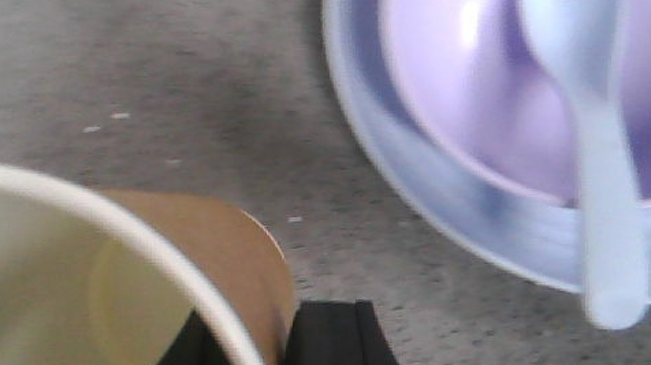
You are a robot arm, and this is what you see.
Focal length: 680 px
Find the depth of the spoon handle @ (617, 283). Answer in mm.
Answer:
185 mm
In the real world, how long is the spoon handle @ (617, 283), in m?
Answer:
0.072 m
